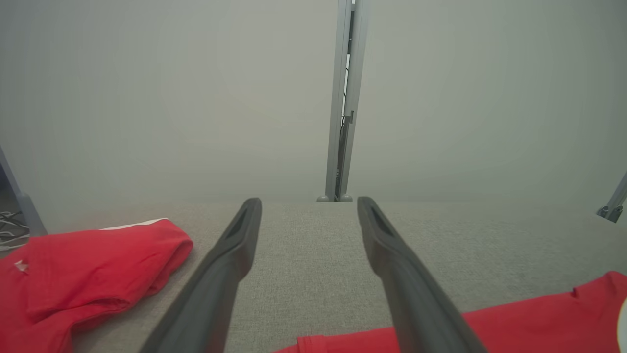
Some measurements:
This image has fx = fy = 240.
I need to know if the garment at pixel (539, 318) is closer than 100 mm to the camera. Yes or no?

no

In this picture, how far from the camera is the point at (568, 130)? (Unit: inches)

27.4 in

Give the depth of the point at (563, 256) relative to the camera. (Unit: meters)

0.317 m

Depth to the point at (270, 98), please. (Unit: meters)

0.627 m

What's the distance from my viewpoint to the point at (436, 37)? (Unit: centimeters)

58.9 cm

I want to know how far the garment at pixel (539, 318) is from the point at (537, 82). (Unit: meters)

0.716 m

